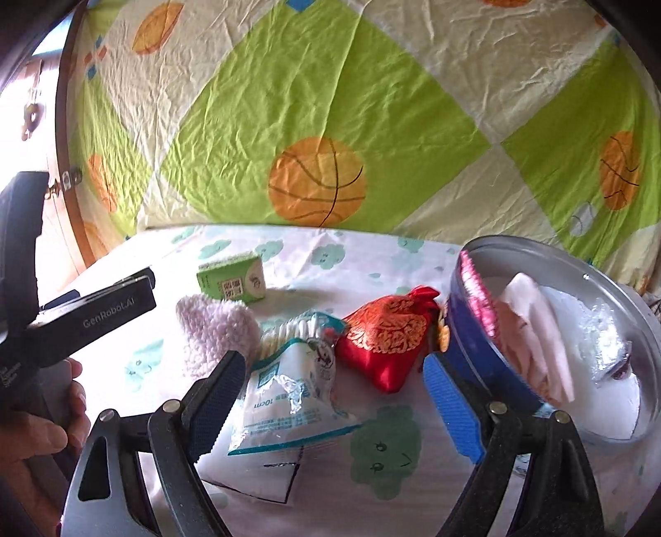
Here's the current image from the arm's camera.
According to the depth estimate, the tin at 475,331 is 13.0 cm from the camera.
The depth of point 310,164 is 32.5 cm.
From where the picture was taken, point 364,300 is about 26.4 cm away.
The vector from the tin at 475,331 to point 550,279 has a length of 24.5 cm.
